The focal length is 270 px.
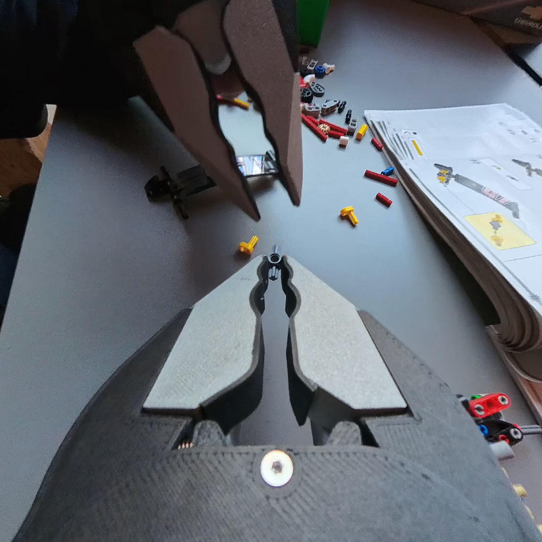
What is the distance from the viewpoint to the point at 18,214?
334 mm

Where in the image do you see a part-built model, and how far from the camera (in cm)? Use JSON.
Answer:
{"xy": [491, 417], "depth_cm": 13.9}

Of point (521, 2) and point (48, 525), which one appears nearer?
point (48, 525)

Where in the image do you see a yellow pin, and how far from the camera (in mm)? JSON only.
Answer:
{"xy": [248, 245], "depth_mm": 206}

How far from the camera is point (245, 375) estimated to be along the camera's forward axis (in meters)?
0.070

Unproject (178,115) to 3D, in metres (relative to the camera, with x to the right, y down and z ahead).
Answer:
(-0.047, -0.080, 0.144)

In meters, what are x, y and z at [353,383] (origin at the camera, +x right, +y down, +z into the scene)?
(0.022, 0.030, 0.068)

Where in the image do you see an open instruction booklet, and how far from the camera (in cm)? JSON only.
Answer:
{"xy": [474, 207], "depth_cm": 21.8}

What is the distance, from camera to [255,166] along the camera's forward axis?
234 millimetres

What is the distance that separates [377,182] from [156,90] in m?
0.197

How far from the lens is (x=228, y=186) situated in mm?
156

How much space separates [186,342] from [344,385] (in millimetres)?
48

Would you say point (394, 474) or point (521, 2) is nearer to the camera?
point (394, 474)

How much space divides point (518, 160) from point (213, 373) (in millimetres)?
362

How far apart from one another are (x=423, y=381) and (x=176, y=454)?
62mm

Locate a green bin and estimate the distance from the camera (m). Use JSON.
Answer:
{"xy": [314, 3], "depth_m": 0.332}

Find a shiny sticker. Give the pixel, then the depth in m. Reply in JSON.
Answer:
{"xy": [260, 165], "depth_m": 0.237}

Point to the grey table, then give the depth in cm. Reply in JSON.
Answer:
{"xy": [95, 276], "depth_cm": 19.4}

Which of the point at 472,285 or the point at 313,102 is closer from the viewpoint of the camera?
the point at 472,285

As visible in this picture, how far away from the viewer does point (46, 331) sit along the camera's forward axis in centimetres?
17.3

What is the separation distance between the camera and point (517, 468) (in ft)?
0.486

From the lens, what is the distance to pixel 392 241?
0.224m

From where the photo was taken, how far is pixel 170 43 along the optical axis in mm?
136
